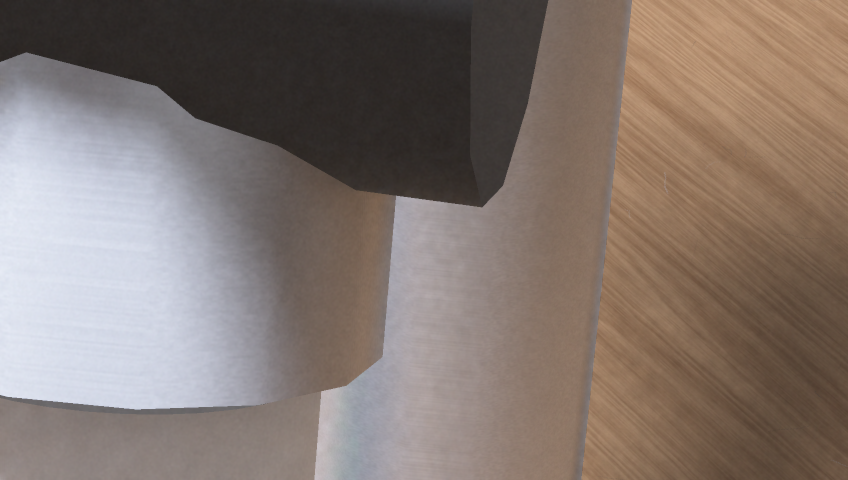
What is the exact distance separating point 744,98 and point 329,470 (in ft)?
1.926

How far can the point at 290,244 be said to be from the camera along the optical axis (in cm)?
35.8

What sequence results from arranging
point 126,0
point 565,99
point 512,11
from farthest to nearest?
point 565,99 > point 512,11 > point 126,0

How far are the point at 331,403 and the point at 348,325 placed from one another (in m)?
0.336

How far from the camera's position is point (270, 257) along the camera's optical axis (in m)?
0.355

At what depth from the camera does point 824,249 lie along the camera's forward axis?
3.851 feet

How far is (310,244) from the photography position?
0.360 m

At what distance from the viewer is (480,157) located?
0.353 m

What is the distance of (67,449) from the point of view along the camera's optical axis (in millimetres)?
362

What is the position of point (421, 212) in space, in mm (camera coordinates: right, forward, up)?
(-1, 668, 6)

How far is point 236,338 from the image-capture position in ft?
1.169

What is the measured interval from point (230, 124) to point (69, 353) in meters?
0.034

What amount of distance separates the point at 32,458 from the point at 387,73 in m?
0.070

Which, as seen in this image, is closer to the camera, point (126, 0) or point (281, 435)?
point (126, 0)

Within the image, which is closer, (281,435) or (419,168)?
(419,168)

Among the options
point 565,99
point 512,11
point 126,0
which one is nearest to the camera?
point 126,0

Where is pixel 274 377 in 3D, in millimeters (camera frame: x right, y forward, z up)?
(-18, 361, -17)

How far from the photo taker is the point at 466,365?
0.683 metres

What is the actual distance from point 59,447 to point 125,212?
0.034 metres

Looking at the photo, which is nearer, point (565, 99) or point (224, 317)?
point (224, 317)

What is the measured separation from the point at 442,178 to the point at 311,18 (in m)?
0.032

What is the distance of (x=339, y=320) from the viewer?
1.205 ft

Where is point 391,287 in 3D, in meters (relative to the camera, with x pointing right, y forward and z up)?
(-0.008, 0.679, -0.011)
